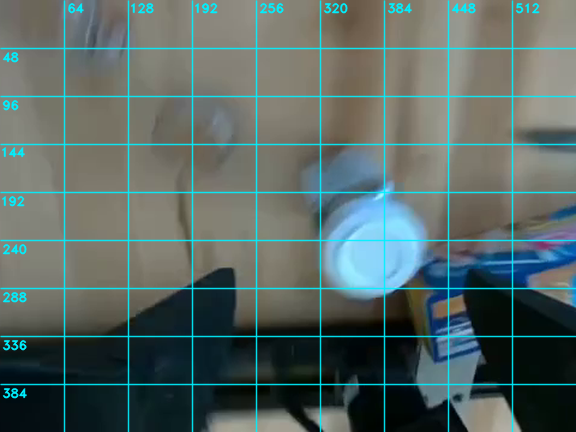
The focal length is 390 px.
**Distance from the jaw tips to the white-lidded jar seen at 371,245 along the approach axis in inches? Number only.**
2.3

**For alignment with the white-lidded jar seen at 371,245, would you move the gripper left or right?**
right

